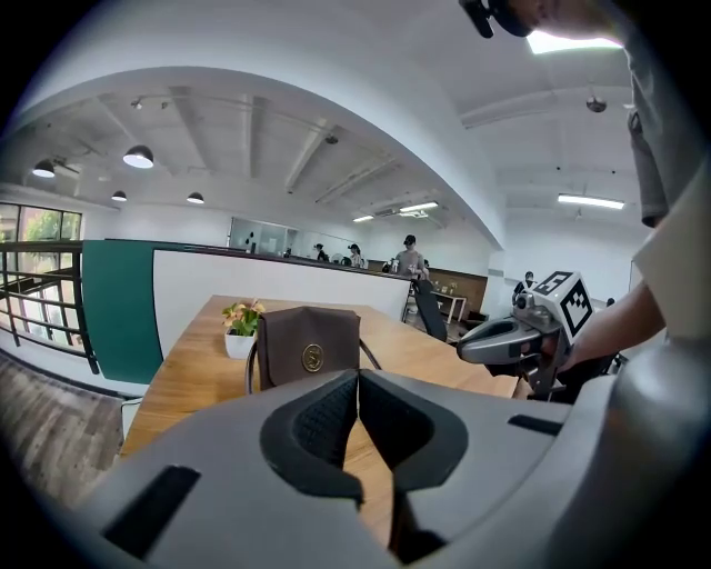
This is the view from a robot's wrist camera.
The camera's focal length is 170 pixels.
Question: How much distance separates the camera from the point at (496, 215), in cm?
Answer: 265.2 cm or so.

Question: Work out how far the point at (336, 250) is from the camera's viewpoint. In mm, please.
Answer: 5884 mm, roughly.

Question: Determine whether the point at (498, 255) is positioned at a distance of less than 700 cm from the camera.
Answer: Yes

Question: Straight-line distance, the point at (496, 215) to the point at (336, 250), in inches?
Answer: The distance is about 188.1 in.

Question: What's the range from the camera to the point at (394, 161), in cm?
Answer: 302.1 cm.

